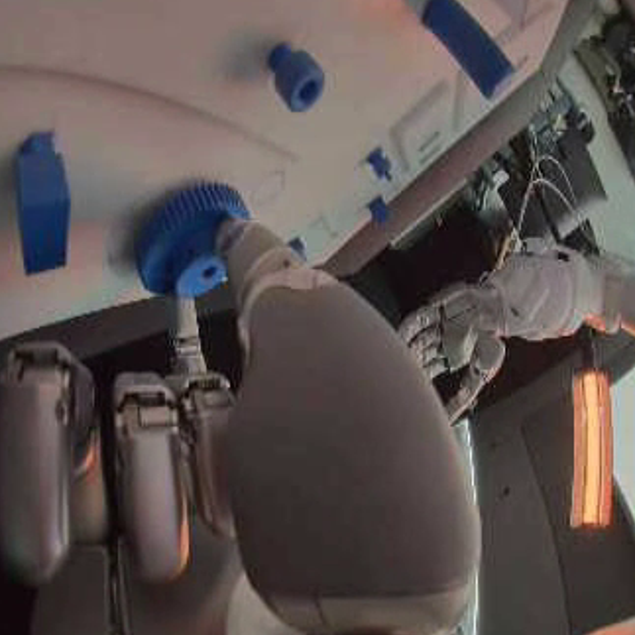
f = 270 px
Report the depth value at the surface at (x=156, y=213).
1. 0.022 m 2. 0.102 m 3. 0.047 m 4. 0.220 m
2
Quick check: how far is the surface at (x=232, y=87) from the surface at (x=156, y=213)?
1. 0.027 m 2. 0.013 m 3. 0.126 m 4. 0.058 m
4
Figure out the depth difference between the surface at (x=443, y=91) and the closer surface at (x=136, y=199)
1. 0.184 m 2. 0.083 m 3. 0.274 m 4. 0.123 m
2
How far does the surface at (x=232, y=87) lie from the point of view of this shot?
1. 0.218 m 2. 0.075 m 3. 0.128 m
2
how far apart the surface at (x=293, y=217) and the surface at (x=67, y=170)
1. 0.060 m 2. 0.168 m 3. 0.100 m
2
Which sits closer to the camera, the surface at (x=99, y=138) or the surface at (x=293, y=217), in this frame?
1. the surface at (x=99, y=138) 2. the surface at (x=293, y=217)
1
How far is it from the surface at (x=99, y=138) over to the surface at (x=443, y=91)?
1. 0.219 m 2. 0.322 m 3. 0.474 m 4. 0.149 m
1
